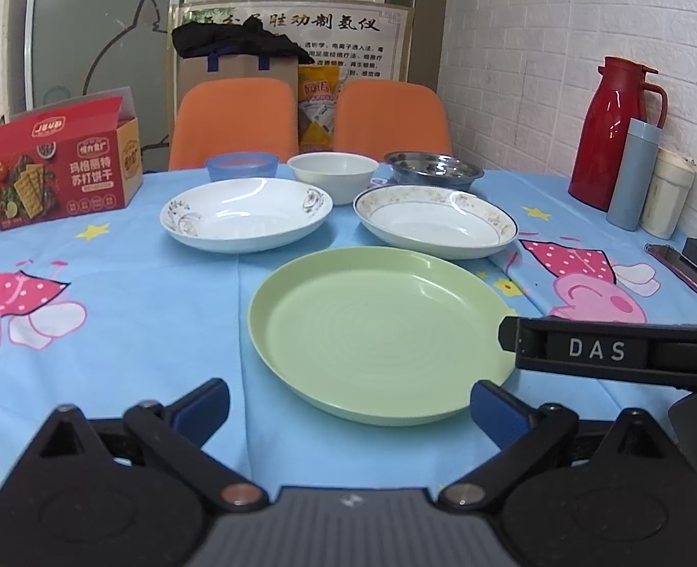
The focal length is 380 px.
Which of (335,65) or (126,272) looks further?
(335,65)

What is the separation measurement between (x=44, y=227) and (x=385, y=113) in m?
0.942

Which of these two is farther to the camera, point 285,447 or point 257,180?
point 257,180

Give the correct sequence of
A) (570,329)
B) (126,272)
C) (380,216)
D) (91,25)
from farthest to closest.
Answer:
(91,25) > (380,216) > (126,272) > (570,329)

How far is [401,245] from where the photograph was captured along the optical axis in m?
0.344

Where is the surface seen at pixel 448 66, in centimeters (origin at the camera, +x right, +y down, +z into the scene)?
(39.6, -87.4, 131.1)

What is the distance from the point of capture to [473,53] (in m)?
1.119

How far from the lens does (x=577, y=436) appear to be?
7.8cm

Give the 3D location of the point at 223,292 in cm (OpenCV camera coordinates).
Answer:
(-9.9, 0.7, 29.1)

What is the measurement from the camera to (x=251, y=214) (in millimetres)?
430

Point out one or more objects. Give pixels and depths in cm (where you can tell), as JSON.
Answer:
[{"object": "white bowl", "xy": [333, 173]}, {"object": "green plate", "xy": [379, 332], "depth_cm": 26.3}, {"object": "steel bowl", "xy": [435, 168]}, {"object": "grey-blue flask", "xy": [632, 176], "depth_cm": 47.0}, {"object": "cream cup", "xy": [668, 194], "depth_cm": 45.6}, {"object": "red thermos", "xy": [617, 135], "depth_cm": 51.8}]

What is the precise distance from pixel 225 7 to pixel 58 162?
46.37 inches

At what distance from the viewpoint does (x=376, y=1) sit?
1200 mm

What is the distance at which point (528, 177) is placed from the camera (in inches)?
27.39

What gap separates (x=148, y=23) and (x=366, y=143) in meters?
1.075

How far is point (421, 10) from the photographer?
124.5 cm

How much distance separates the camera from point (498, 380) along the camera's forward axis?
0.214 m

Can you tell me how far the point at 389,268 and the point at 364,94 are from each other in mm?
888
